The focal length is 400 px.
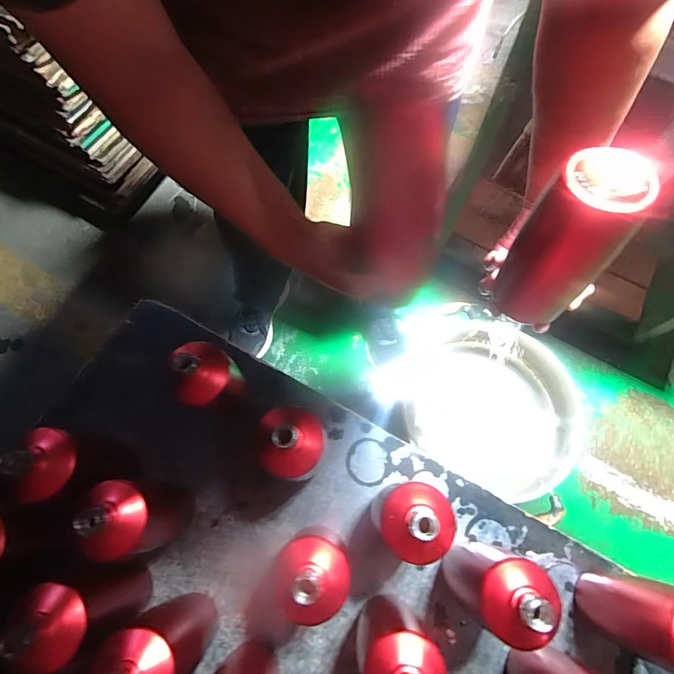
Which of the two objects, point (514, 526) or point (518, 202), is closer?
point (514, 526)

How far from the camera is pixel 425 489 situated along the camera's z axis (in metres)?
0.440

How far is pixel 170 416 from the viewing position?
663mm

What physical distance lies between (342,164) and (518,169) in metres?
0.499

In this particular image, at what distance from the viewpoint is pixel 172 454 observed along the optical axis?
2.078 feet

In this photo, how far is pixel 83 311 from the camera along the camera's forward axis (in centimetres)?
106.4

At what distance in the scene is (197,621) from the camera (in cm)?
48.3

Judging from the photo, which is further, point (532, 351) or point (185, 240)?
point (185, 240)

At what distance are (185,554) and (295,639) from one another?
186mm

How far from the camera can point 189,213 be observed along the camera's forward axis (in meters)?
1.198

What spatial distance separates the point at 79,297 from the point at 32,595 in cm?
85.6

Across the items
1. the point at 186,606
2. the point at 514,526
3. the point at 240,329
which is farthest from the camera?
the point at 240,329

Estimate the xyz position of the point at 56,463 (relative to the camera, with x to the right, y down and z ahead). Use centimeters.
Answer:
(-30.4, 13.8, 43.6)

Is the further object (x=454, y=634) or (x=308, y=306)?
(x=308, y=306)

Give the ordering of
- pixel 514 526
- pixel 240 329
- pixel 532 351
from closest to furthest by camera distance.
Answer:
pixel 514 526, pixel 532 351, pixel 240 329

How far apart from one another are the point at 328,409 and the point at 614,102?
494mm

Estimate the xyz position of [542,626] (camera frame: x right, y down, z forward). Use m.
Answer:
(0.182, 0.255, 0.355)

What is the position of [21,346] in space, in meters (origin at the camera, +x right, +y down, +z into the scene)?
(-0.806, 0.024, 1.025)

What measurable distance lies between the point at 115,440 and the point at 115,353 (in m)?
0.145

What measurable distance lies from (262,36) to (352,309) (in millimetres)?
645

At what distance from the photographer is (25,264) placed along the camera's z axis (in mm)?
1096

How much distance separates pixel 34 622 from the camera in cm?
37.9

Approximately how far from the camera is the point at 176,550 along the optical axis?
0.562m
